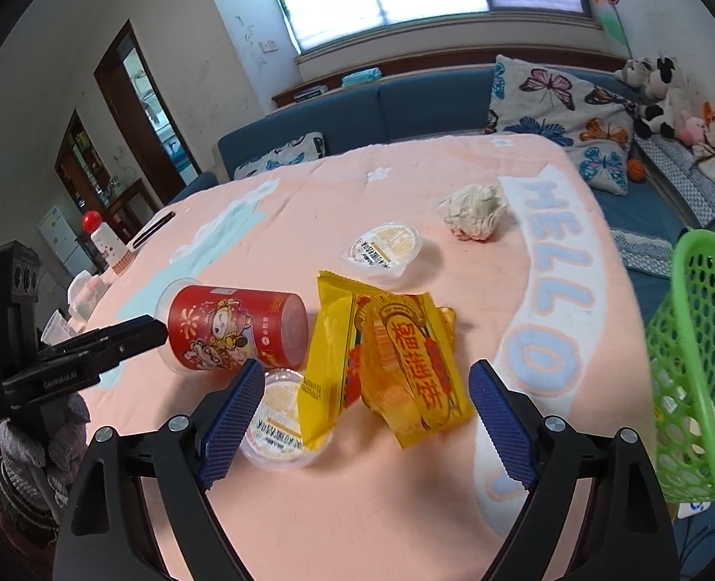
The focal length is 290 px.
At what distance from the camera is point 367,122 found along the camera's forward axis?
3.733 ft

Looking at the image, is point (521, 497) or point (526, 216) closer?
point (521, 497)

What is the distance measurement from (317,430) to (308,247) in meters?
0.238

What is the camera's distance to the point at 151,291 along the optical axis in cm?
43.5

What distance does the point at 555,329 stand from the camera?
17.6 cm

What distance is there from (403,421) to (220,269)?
1.131 ft

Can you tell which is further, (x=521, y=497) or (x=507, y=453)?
(x=521, y=497)

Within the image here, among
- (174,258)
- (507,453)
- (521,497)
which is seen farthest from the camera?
(174,258)

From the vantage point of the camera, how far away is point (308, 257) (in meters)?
0.327

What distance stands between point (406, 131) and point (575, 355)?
3.920 ft

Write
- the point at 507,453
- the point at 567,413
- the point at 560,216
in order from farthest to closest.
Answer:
the point at 560,216, the point at 567,413, the point at 507,453

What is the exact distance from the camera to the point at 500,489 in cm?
12.3

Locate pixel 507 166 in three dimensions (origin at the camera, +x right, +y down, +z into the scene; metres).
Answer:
(0.206, -0.171, 0.339)

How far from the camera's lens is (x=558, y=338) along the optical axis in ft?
0.562

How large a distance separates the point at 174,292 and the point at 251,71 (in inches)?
66.23

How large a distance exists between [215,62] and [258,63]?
0.876ft

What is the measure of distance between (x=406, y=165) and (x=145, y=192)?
9.609 feet

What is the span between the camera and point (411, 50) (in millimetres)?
1321

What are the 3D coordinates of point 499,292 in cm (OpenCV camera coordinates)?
(11.4, 0.2, 21.6)

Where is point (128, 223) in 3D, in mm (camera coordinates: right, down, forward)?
(-2570, -724, 2474)

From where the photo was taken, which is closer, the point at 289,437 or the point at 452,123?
the point at 289,437

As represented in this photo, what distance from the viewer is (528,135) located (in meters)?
0.390

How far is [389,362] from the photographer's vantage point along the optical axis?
5.53 inches
